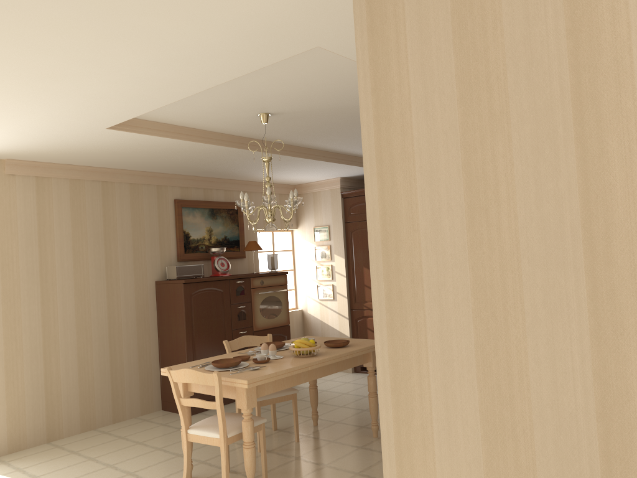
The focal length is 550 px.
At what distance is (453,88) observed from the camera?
1.67m

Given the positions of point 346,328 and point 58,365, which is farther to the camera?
point 346,328

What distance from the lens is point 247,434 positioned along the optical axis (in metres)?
3.42

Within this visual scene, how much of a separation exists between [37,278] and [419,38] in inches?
171

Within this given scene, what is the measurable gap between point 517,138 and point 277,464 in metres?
3.25

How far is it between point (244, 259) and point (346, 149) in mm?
1988

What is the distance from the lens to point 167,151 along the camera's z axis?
4.85 meters

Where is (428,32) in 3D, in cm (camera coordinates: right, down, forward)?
(34, -64, 172)

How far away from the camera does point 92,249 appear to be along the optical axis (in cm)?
531

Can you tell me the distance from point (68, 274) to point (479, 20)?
4.59 m

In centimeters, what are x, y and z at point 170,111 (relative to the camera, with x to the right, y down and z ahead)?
(-107, -92, 398)

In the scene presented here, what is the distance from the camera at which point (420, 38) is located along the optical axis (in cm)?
174

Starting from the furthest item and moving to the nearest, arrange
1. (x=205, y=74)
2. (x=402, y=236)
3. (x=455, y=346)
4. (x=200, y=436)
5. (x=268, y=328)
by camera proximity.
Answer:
(x=268, y=328) → (x=200, y=436) → (x=205, y=74) → (x=402, y=236) → (x=455, y=346)

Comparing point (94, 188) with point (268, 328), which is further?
point (268, 328)

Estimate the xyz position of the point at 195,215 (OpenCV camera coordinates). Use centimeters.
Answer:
(-139, -27, 625)

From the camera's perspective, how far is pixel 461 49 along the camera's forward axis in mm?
1647

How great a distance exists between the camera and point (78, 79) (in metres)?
2.91

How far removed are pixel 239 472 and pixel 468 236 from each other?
2.99 meters

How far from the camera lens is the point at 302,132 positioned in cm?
487

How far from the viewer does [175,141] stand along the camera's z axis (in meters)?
4.49

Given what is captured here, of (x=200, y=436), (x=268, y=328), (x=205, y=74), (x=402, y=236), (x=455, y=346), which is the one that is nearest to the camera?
(x=455, y=346)

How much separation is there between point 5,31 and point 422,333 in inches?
81.6
